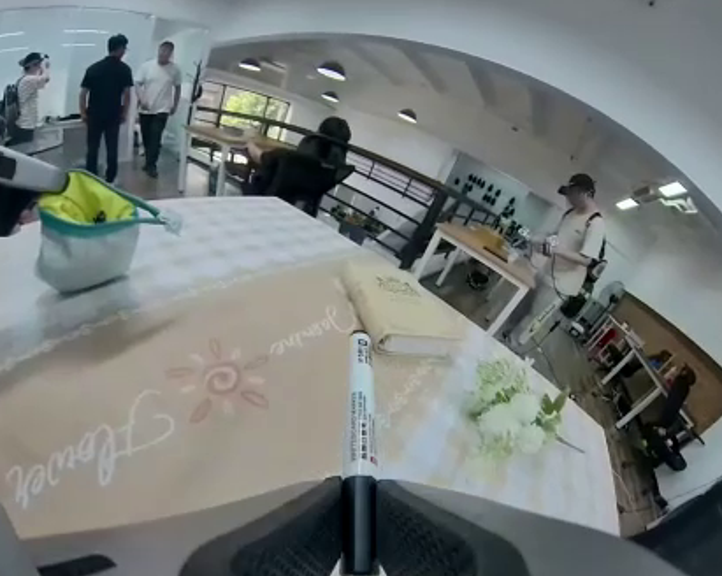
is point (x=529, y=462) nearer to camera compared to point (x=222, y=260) Yes.
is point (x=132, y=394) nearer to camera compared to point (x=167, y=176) Yes.
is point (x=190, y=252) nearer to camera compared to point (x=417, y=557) No.
